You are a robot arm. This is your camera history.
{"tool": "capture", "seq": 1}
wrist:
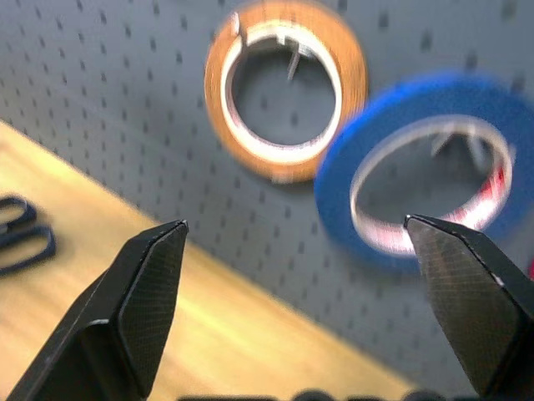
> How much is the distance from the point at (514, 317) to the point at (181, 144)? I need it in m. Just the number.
0.271
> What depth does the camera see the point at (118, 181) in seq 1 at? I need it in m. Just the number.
0.362
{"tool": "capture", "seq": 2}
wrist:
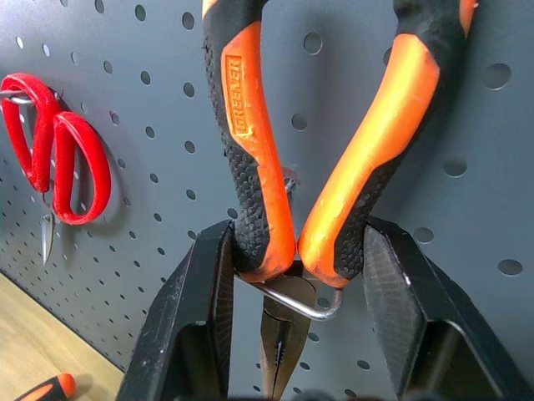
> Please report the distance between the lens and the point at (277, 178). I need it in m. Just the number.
0.080
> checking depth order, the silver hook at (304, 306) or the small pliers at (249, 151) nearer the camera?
small pliers
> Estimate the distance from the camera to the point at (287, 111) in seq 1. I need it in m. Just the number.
0.221
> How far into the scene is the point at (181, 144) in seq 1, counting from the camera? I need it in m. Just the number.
0.293
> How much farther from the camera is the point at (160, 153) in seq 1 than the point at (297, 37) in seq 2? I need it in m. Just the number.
0.203
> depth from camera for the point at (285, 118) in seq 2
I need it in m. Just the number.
0.125
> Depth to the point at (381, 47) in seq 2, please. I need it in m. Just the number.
0.099
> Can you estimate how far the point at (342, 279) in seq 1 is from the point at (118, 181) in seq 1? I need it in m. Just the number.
0.258
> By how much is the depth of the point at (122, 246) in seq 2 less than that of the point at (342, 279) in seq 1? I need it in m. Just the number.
0.057
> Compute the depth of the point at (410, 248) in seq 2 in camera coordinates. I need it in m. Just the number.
0.074
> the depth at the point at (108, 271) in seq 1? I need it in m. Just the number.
0.072
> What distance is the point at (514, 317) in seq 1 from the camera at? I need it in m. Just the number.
0.062
